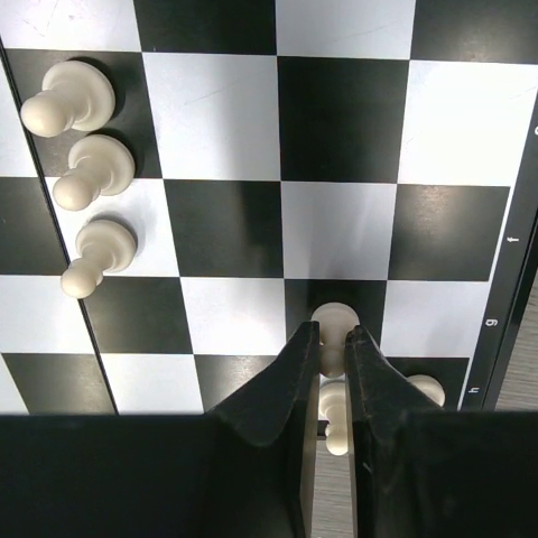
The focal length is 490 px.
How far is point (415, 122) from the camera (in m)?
0.12
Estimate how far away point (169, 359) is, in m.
0.17
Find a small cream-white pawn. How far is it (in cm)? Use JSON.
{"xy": [100, 173], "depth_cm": 11.6}
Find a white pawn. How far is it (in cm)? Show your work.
Location: (74, 103)
Opposite edges: (22, 104), (112, 90)
Size in pixels = sqrt((112 - 22)^2 + (104 - 90)^2) = 91 px
True size: about 2.1 cm
Distance from the camera = focal length * true size / size in pixels = 490 * 2.1 / 91 = 11.3 cm
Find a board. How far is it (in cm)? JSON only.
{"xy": [344, 129], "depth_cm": 12.4}
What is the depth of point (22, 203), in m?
0.13
